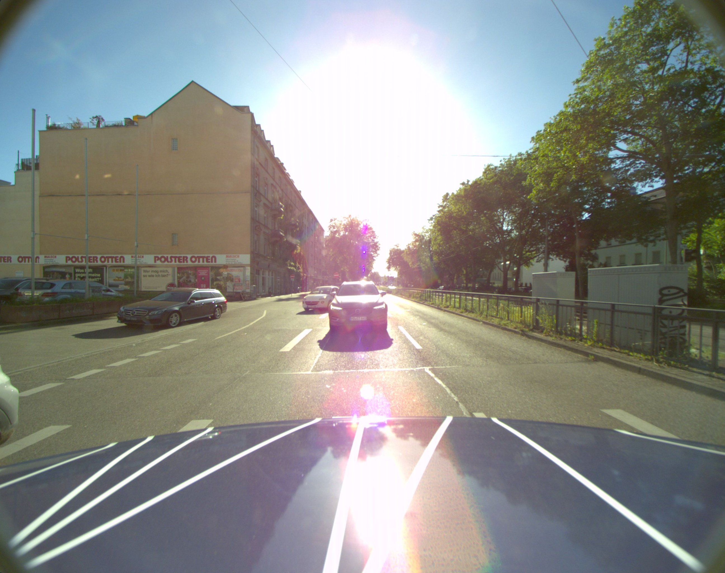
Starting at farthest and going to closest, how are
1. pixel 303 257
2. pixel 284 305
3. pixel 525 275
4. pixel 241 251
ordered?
pixel 525 275 → pixel 303 257 → pixel 241 251 → pixel 284 305

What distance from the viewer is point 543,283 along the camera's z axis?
7328 mm

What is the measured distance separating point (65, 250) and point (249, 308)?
26.8m

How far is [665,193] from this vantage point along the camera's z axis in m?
17.1

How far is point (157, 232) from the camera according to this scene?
89.0 ft

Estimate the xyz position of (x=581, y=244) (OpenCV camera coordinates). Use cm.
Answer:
(2602, -534, 3038)

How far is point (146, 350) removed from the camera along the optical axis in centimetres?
705

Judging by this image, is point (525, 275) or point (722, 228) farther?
point (525, 275)

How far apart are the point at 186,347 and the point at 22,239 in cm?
4114

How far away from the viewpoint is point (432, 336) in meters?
7.77

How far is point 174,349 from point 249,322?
16.2 ft

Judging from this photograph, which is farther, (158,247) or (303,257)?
(303,257)

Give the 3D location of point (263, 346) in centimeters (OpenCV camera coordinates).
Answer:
(-286, 161, 722)

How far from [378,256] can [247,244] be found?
43338 millimetres

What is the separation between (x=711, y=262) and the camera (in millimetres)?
30250

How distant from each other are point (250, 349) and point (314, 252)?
54429mm

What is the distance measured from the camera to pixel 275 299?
2782 cm

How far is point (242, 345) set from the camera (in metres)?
7.41

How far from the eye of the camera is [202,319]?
38.7ft

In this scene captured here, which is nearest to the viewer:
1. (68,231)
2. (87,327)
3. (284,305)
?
(87,327)

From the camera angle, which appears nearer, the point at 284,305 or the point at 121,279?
the point at 284,305

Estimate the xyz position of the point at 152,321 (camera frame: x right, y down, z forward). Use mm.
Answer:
(-7741, 1161, 9300)

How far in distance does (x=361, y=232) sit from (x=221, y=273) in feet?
144
